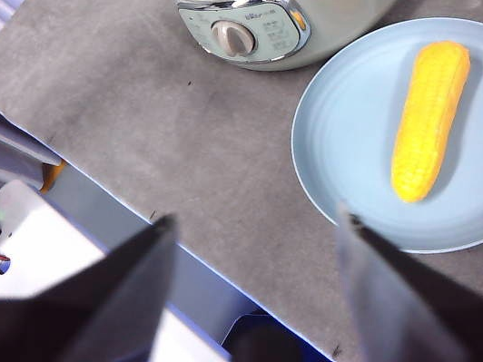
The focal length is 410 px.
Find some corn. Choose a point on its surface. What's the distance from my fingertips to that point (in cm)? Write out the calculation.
Where the fingertips would meet: at (259, 221), depth ≈ 13.4 cm
Corn: at (443, 63), depth ≈ 31.3 cm
Ahead = object depth − fingertip depth = 31.3 − 13.4 = 17.9 cm
Right of the fingertips ≈ 14.0 cm
Down from the fingertips ≈ -8.7 cm
Straight-line distance = √(ahead² + right² + down²) = √(17.9² + 14.0² + (-8.7)²) = 24.3 cm
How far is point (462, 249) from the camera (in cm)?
27.3
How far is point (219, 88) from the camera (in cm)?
45.6
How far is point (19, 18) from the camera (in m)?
0.730
